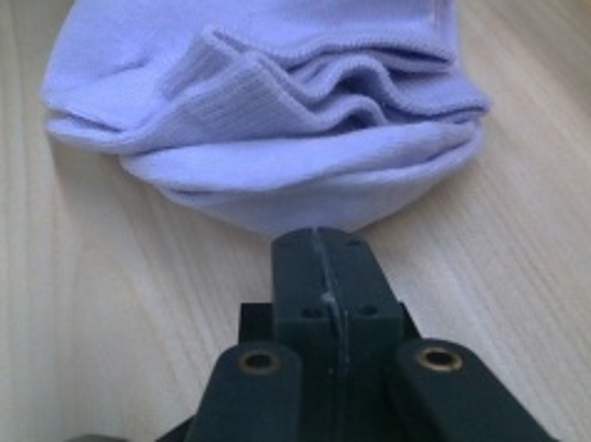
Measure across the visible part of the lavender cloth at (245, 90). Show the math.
Real size: about 8.8 cm
Edges: (43, 90), (478, 90)
Apparent size = 478 - 43 = 435 px
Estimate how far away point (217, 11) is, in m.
0.115
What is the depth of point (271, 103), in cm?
9.2
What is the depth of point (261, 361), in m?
0.061
